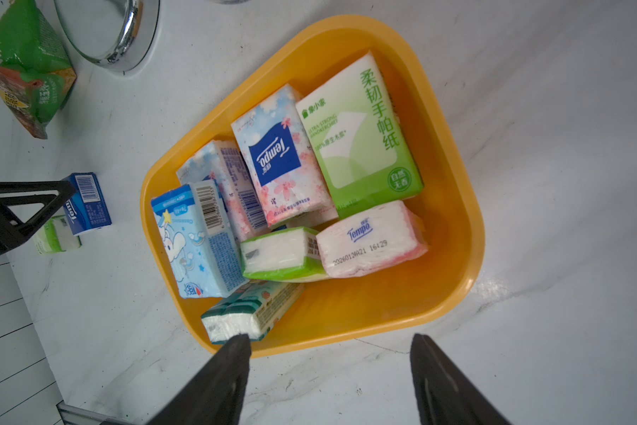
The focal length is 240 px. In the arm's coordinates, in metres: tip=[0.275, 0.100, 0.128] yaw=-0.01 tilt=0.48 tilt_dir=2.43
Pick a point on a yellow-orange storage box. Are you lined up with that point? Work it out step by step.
Yellow-orange storage box: at (366, 312)
Going straight down, the gripper lands at: (382, 255)
Gap right in the picture ≈ 0.000 m
Gap up in the picture ≈ -0.021 m
Picture right, in the arm's axes = (cos(yaw), sin(yaw)) = (cos(-0.01), sin(-0.01)) = (1.000, -0.010)
Picture up, in the arm's axes = (-sin(yaw), cos(yaw)) = (0.010, 1.000)
Move = gap right × picture right + gap up × picture up = 0.000 × (1.000, -0.010) + (-0.021) × (0.010, 1.000) = (0.000, -0.021) m
Target = tip + move = (0.275, 0.100) + (0.000, -0.021) = (0.275, 0.079) m
Distance to move = √(0.000² + (-0.021)²) = 0.021 m
Lined up (within 0.02 m)? 0.021 ≥ 0.02, so no
